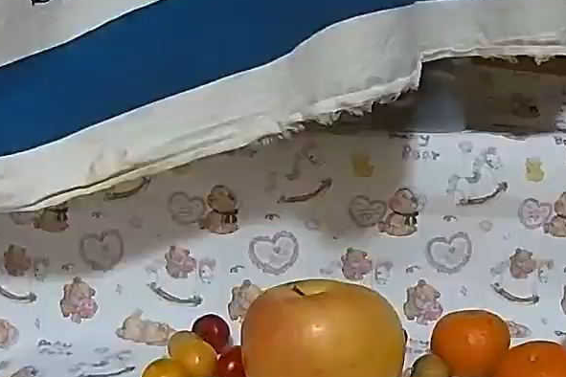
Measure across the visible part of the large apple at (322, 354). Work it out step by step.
Actual size ≈ 8.4 cm
Edge pixels: (241, 346), (402, 362)
Size in the image = √((402 − 241)² + (362 − 346)²) = 162 px
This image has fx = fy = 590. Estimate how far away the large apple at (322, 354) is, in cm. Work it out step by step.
Distance from the camera = focal length × actual size / size in the image = 590 × 8.4 / 162 = 30.6 cm
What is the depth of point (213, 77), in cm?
34.9
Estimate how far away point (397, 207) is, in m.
0.43
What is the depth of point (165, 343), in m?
0.42
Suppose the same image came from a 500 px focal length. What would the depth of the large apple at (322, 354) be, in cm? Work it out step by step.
Distance from the camera = focal length × actual size / size in the image = 500 × 8.4 / 162 = 25.9 cm
